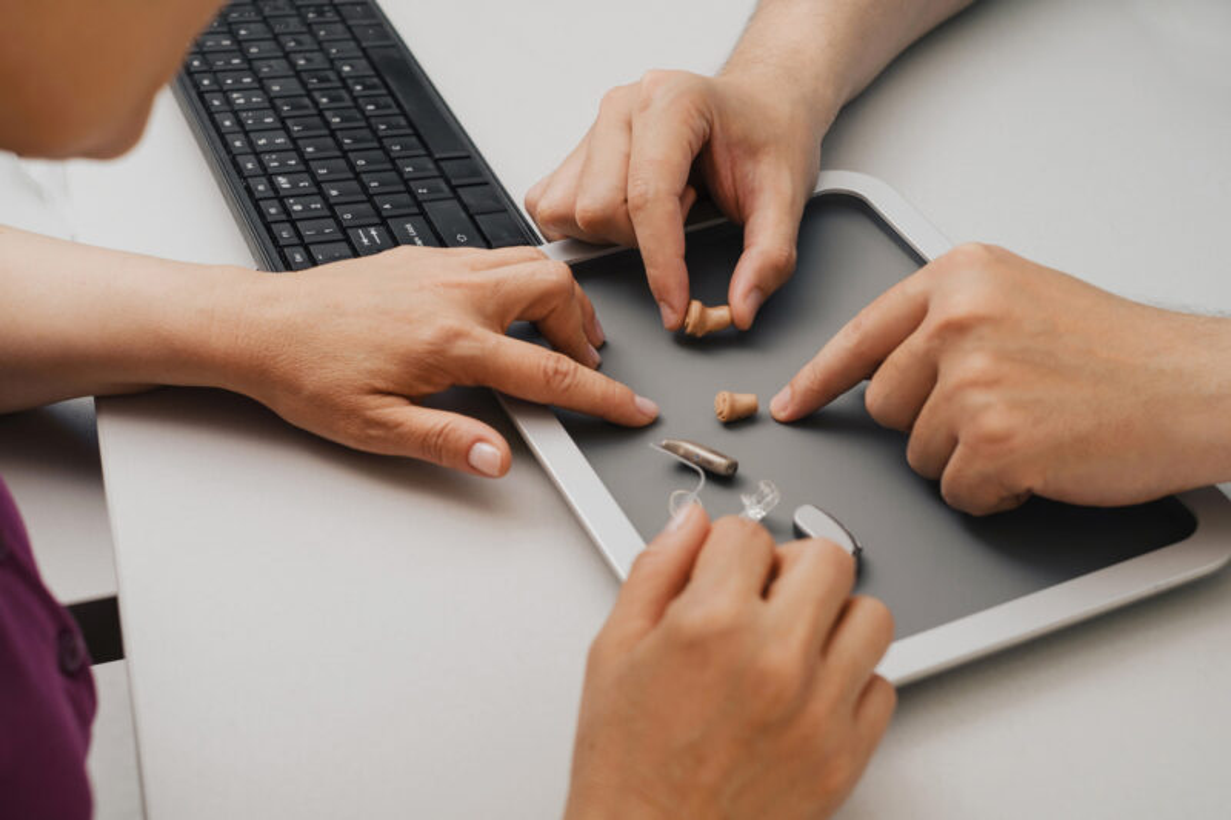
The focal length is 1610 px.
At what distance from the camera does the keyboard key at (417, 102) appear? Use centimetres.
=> 77.6 cm
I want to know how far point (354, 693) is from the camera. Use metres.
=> 0.553 m
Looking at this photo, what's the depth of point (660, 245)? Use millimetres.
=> 667 mm
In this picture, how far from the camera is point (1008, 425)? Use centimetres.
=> 58.1 cm
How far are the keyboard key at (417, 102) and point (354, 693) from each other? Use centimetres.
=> 33.1 cm
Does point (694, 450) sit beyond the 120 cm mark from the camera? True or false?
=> false
